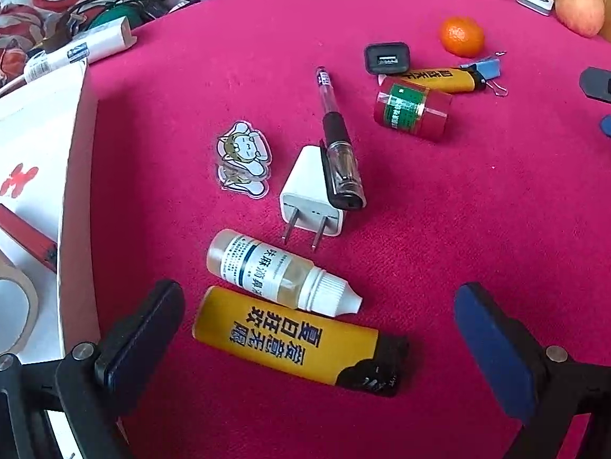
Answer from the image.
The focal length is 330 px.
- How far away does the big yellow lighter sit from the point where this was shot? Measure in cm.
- 10.4 cm
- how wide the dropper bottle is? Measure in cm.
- 1.9 cm
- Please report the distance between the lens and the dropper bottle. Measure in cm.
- 11.2 cm
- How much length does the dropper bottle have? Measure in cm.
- 6.0 cm
